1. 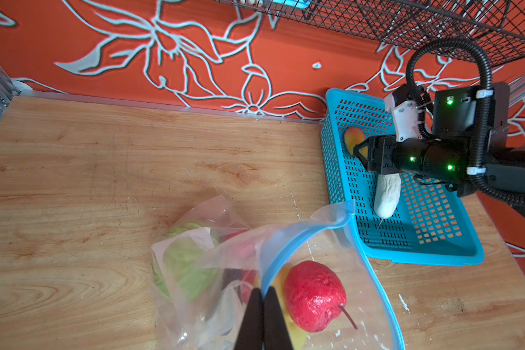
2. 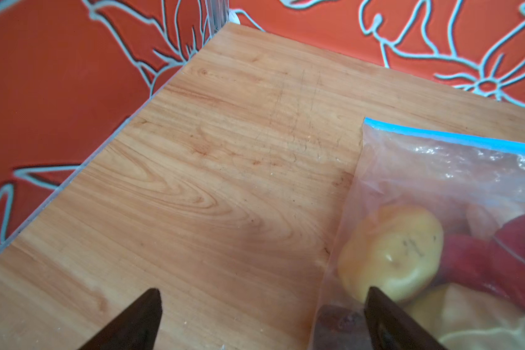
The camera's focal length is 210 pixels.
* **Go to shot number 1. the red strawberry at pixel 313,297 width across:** 5.6 cm.
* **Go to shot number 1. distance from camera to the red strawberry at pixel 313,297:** 18.8 cm.
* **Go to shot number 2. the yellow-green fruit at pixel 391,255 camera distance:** 15.1 cm.
